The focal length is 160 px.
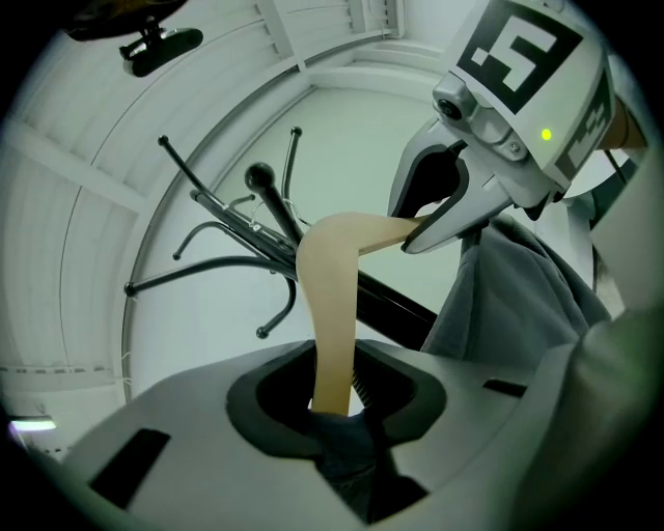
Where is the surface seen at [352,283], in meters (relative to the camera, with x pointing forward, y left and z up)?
(0.107, -0.013, -0.014)

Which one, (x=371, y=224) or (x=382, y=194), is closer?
(x=371, y=224)

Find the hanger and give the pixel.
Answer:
(332, 312)

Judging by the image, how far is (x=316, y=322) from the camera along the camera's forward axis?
0.097m

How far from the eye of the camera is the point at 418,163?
11.8cm

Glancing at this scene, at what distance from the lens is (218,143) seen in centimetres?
83.0

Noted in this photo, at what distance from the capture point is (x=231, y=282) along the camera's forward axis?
58.3cm

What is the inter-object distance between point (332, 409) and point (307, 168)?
39.38 inches

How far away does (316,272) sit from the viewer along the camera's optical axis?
4.25 inches

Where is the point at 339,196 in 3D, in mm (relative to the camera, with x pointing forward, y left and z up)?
(743, -33, 336)

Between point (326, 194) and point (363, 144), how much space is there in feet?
1.371

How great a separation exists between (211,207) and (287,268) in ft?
0.700

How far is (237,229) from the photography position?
223mm

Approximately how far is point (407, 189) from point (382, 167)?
0.768 meters

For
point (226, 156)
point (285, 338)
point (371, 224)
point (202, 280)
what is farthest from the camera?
point (226, 156)

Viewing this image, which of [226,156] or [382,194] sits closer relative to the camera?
[382,194]

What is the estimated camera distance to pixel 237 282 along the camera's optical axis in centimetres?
57.6

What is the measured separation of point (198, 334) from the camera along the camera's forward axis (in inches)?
22.70
